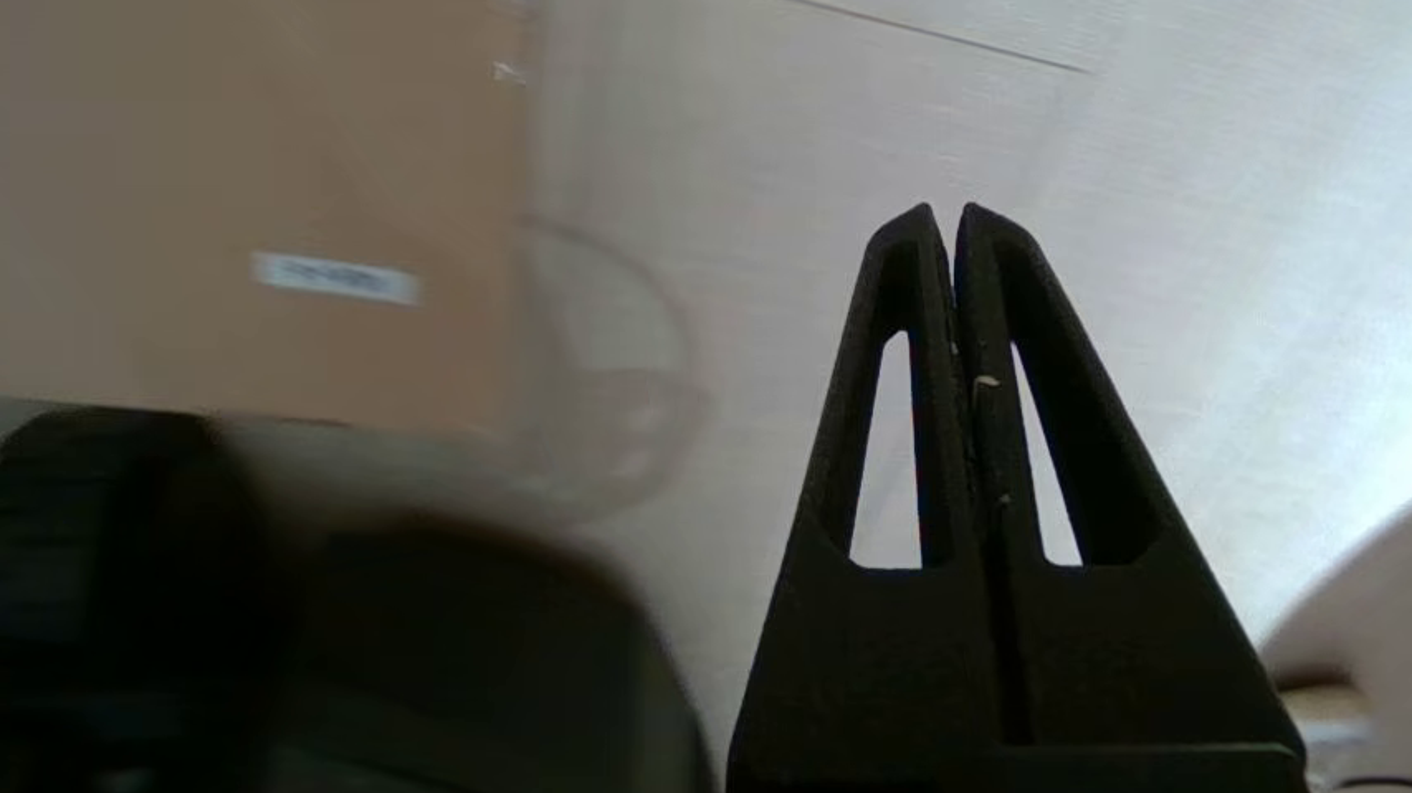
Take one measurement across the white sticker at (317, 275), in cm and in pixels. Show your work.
Real size ≈ 4.5 cm
Opposite edges: (254, 267), (417, 289)
Size in pixels = sqrt((417 - 254)^2 + (289 - 267)^2) = 164 px
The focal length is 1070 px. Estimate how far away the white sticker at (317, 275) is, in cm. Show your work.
Depth = focal length * real size / size in pixels = 1070 * 4.5 / 164 = 29.4 cm
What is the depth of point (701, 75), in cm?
45.1
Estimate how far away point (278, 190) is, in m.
0.290
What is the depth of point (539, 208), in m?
0.487
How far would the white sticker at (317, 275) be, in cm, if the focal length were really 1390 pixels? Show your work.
Depth = focal length * real size / size in pixels = 1390 * 4.5 / 164 = 38.1 cm
